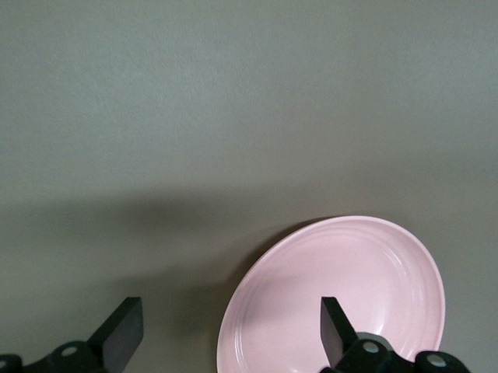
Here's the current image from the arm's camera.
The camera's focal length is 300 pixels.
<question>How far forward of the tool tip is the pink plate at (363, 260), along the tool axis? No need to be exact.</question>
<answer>approximately 9 cm</answer>
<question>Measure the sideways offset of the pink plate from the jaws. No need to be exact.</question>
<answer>right 10 cm</answer>
